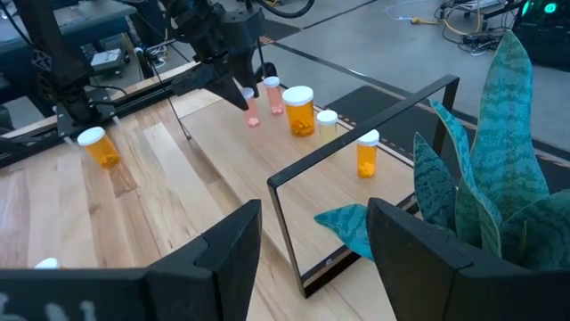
The actual length of the large orange bottle @ 298,112 is close to 7.6 cm.
From the image, the width of the large orange bottle @ 298,112 is estimated at 3.9 cm.
The distance between the camera and the large orange bottle @ 298,112 comes out to 41.9 cm.
From the look of it, the shelf @ 266,152 is 43.5 cm from the camera.
